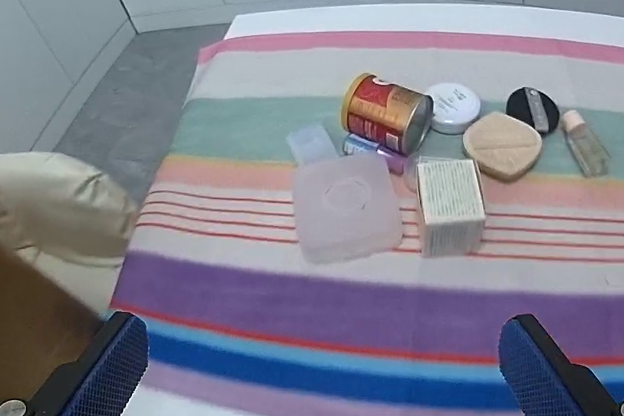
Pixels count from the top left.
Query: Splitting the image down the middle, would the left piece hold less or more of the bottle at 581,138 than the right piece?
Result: Less
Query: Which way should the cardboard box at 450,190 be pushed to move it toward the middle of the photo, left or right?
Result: Left
